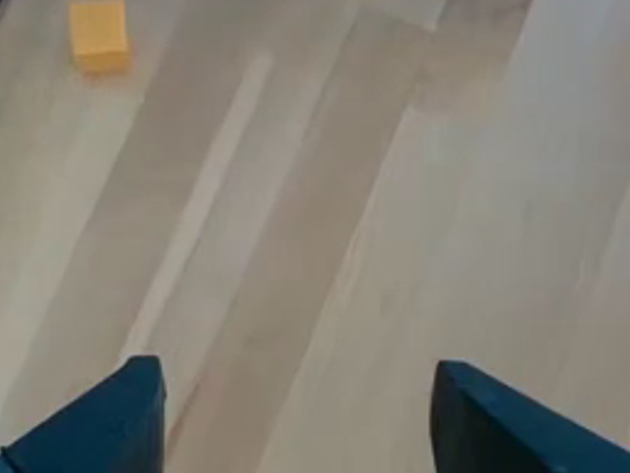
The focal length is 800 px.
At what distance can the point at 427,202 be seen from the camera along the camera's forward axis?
1.565 feet

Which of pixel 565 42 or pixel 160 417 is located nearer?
pixel 160 417

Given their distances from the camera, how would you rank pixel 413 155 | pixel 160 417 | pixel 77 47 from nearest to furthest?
pixel 160 417, pixel 77 47, pixel 413 155

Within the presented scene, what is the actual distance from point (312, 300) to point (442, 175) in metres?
0.108

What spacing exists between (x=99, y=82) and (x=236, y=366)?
184mm

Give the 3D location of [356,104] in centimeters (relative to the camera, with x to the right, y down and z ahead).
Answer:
(2.3, -7.8, 48.0)

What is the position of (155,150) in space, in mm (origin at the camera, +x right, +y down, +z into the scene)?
(-94, -50, 458)

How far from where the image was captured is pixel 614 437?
0.472 meters

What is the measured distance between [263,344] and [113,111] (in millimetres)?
161

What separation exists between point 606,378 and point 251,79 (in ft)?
0.889

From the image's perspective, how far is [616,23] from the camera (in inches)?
20.20

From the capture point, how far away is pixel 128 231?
44.8cm

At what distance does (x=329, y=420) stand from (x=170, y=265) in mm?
126

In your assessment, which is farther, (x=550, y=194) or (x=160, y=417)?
(x=550, y=194)

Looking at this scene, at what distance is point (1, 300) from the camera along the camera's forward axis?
0.431m

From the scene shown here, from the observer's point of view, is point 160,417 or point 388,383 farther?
point 388,383

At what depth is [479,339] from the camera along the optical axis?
1.538 feet

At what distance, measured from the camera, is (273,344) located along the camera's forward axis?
45.1 centimetres

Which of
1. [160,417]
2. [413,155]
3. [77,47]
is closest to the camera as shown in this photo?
[160,417]

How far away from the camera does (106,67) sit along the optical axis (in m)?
0.449

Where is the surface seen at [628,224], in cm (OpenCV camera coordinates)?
(18.4, -0.7, 49.3)

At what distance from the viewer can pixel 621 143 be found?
0.501 m

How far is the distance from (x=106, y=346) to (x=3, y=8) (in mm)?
210
